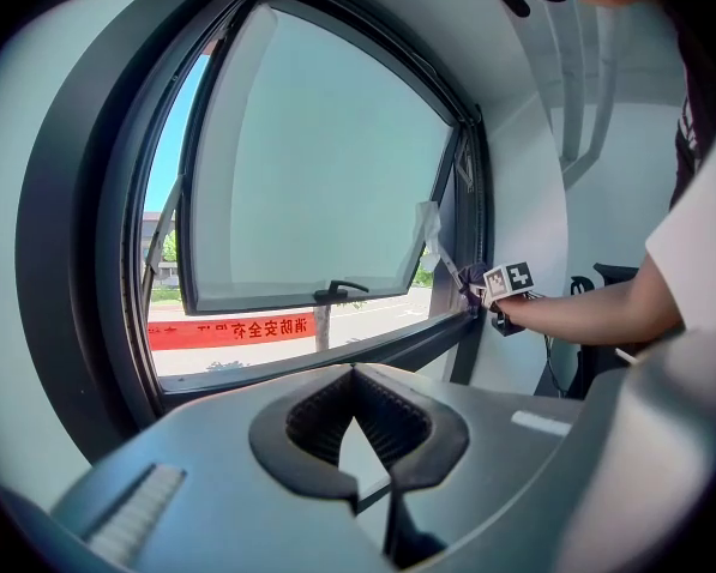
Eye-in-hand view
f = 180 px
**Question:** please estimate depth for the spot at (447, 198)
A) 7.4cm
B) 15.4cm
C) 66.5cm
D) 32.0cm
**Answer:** C

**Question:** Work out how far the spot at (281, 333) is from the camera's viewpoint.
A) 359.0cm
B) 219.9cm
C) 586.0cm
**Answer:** A

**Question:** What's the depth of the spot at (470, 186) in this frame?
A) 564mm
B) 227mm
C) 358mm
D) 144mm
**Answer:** A

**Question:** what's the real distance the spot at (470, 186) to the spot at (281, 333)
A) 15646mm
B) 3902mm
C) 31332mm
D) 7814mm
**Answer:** B

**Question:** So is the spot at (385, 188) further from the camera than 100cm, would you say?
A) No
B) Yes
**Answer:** A

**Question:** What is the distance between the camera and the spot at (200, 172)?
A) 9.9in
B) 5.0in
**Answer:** A

